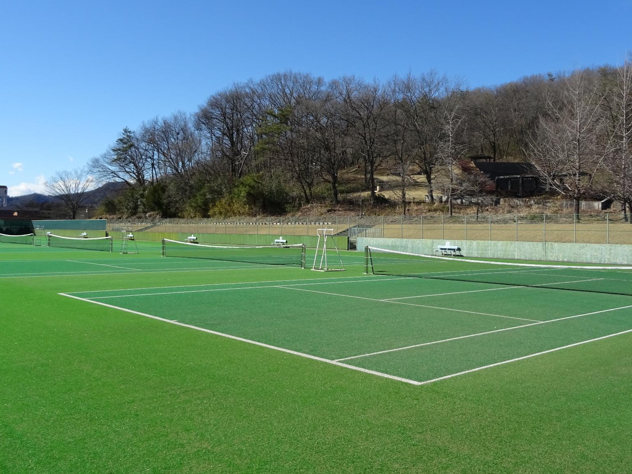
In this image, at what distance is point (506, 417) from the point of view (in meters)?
5.99

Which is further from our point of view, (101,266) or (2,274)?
(101,266)

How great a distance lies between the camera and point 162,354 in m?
8.67

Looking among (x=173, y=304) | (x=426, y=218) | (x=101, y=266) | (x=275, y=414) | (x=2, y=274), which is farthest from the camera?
(x=426, y=218)

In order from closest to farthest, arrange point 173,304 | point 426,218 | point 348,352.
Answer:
point 348,352 → point 173,304 → point 426,218

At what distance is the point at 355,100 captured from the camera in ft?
260

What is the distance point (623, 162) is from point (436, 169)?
31167mm

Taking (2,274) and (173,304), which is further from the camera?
(2,274)

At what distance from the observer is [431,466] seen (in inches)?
186

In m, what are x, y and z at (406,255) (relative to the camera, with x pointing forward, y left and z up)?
(41.79, -6.52, -1.34)

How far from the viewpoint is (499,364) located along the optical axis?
8.31 m

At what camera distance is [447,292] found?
57.8 feet

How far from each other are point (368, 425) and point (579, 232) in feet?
120

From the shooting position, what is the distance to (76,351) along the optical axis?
882 cm

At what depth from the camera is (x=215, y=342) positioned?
965 centimetres

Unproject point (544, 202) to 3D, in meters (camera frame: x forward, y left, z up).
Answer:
(63.32, -24.99, 3.77)

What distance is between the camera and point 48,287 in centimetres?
1795

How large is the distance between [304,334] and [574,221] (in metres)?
31.2

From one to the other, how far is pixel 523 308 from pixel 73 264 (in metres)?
23.5

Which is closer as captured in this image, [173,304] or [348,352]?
[348,352]

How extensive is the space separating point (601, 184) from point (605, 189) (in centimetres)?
218

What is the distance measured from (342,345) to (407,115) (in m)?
70.2

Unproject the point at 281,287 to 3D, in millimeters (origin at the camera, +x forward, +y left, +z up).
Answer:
(18590, 1090, -1592)
